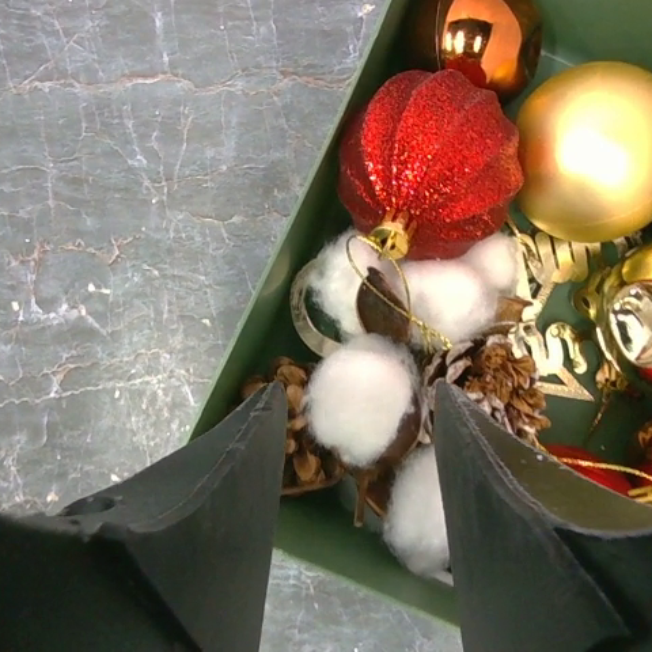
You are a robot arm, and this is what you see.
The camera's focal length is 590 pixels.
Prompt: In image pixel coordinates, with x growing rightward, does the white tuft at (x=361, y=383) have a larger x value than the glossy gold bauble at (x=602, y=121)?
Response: No.

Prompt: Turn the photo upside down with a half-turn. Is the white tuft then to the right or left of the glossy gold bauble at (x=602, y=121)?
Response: Right.

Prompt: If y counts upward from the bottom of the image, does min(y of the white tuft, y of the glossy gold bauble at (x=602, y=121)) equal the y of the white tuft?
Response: Yes.

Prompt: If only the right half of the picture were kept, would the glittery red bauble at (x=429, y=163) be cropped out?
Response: No.

